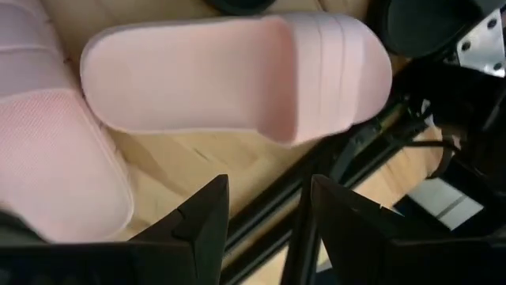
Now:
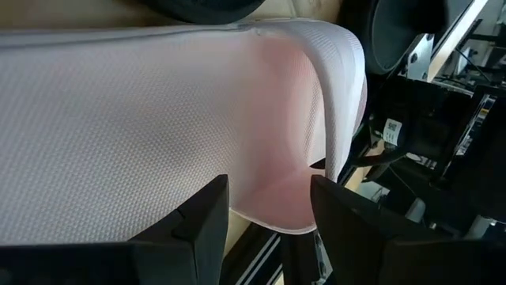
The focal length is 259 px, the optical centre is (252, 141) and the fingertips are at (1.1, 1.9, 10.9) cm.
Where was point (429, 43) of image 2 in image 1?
[494, 32]
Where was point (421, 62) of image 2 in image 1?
[484, 51]
